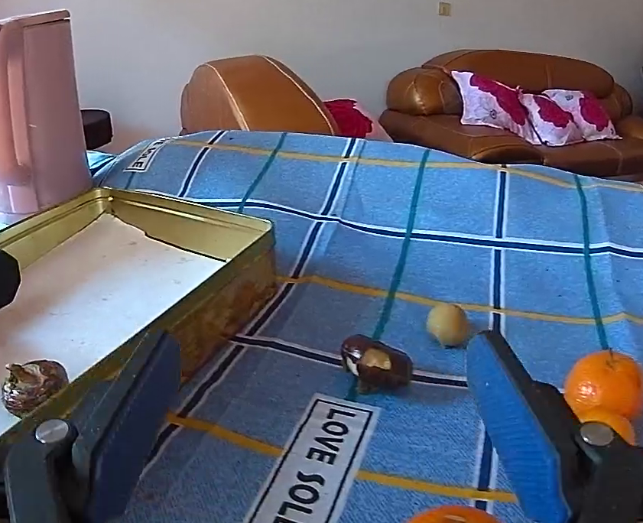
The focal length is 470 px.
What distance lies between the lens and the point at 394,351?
245mm

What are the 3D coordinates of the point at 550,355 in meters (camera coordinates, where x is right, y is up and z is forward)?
(0.146, -0.063, 0.273)

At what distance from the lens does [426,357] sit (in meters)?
0.284

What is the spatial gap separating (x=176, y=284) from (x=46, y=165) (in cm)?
24.5

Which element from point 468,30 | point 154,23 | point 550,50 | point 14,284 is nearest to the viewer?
point 14,284

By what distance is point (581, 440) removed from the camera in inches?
2.87

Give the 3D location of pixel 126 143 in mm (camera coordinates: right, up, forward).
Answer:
(-1092, 640, 2403)

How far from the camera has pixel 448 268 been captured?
14.42 inches

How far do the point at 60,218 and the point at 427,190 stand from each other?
1.086ft

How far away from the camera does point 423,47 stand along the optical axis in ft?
8.753

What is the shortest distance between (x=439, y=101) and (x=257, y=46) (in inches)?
41.59

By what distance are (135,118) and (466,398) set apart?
2.528 metres

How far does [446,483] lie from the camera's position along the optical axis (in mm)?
198

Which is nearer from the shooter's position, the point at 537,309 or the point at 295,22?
the point at 537,309

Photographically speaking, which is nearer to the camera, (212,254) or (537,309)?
(537,309)

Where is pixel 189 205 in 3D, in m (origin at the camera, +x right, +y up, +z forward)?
(-0.107, 0.044, 0.369)

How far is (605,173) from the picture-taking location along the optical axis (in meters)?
2.265

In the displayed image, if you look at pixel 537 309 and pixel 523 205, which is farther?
pixel 523 205

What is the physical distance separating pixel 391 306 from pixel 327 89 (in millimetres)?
2509

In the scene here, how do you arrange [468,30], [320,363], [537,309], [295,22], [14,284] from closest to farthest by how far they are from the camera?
1. [14,284]
2. [320,363]
3. [537,309]
4. [295,22]
5. [468,30]

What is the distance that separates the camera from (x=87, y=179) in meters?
0.509

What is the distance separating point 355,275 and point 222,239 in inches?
4.26

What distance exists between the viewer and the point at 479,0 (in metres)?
2.631
